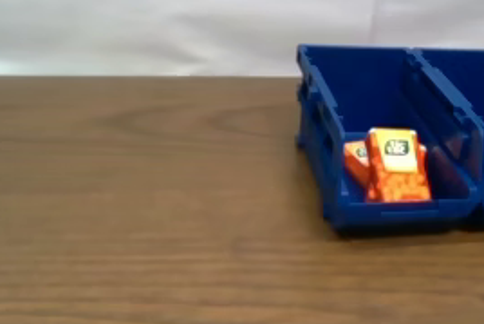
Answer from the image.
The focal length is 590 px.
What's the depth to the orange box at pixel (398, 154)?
~413 mm.

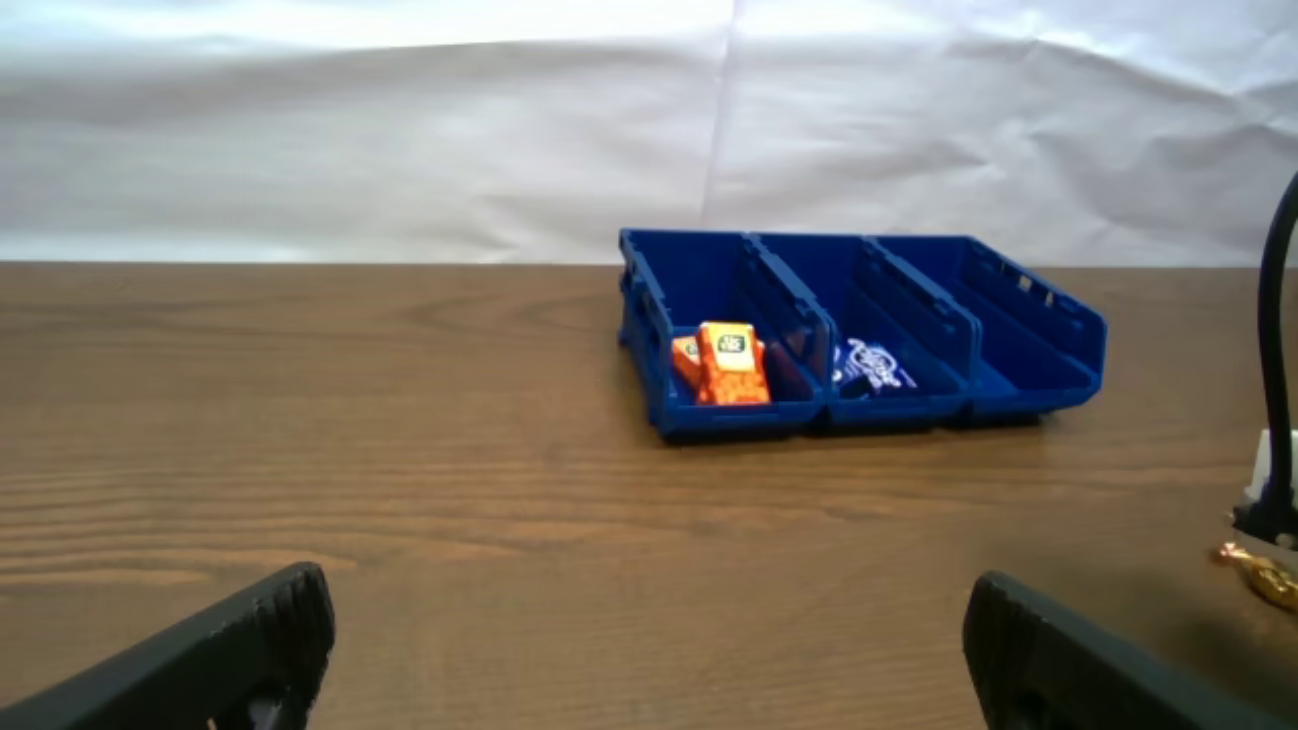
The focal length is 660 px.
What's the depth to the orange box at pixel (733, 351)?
~413 mm.

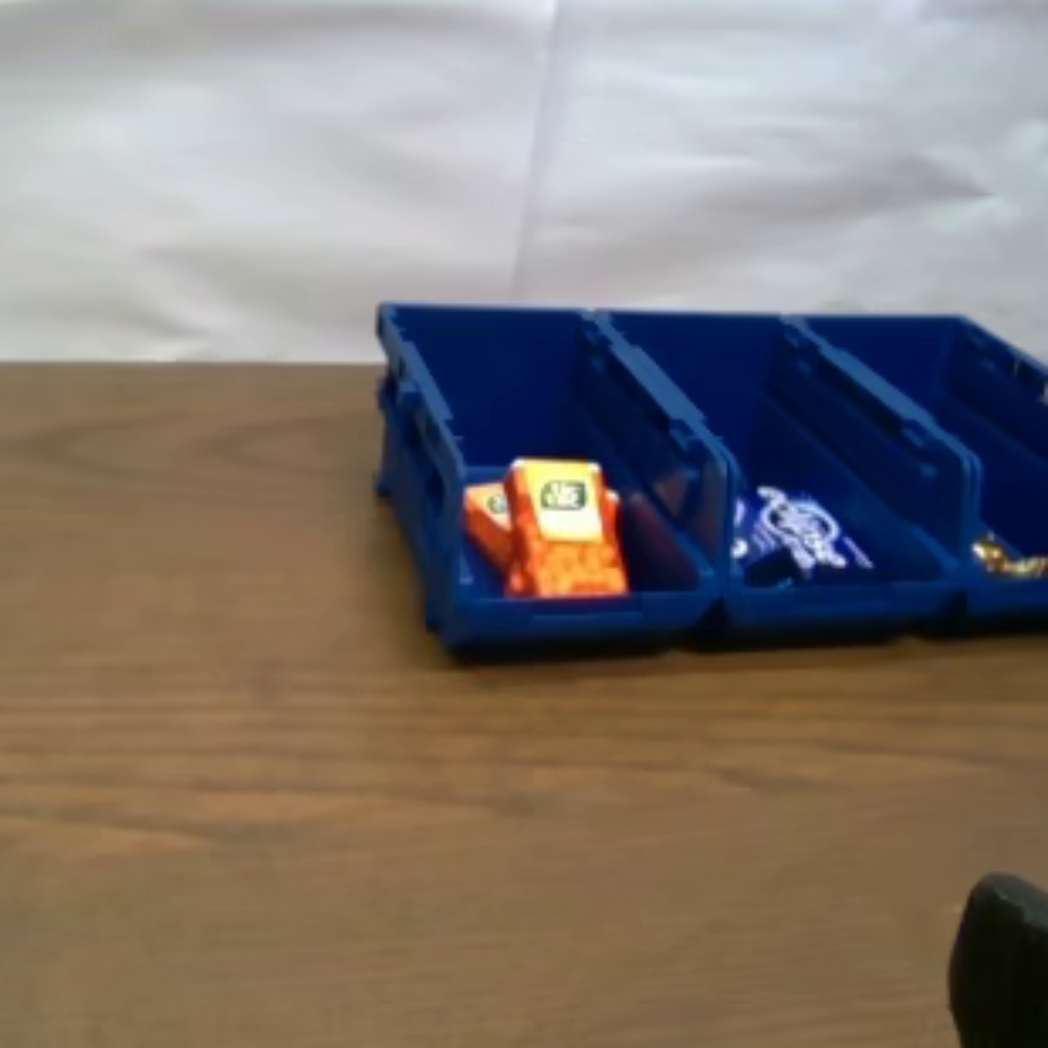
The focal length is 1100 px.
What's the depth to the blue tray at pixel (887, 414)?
~441 mm.

